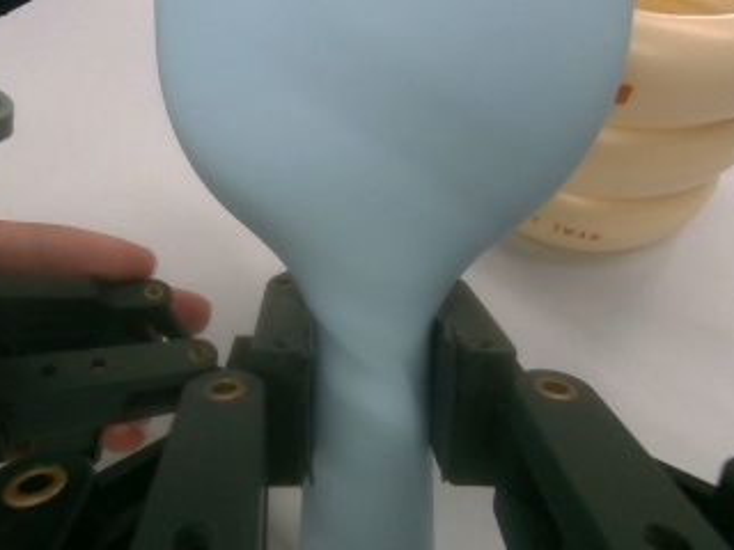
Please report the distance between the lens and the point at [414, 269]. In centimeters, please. approx. 7.7 cm
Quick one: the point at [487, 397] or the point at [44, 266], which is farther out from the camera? the point at [44, 266]
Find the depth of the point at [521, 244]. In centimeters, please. approx. 22.8 cm
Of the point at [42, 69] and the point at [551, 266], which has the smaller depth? the point at [551, 266]
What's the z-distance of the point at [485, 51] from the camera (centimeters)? approx. 6.6 cm
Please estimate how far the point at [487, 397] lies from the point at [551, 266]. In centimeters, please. approx. 16.1 cm
